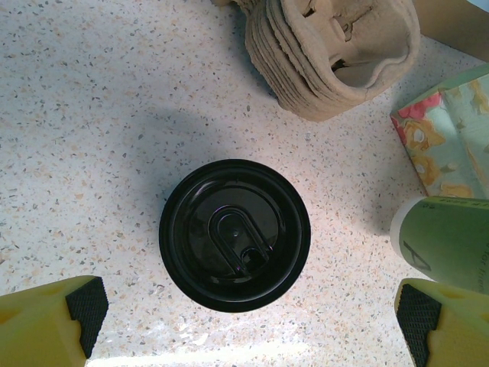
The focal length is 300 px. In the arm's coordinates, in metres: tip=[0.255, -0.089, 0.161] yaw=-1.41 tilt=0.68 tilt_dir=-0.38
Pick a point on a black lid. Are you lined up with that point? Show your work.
Black lid: pixel (234, 227)
Going straight down, the gripper lands at: (190, 254)
Gap right in the picture ≈ 0.030 m
Gap up in the picture ≈ 0.015 m
Picture right, in the arm's axes = (cos(yaw), sin(yaw)) = (cos(-1.41), sin(-1.41)) = (0.160, -0.987)
Picture up, in the arm's axes = (-sin(yaw), cos(yaw)) = (0.987, 0.160)
Move = gap right · picture right + gap up · picture up = 0.030 · (0.160, -0.987) + 0.015 · (0.987, 0.160) = (0.020, -0.027) m
Target = tip + move = (0.255, -0.089) + (0.020, -0.027) = (0.275, -0.116) m
Distance to move = √(0.020² + (-0.027)²) = 0.034 m
Lined up (within 0.02 m)? 0.034 ≥ 0.02, so no
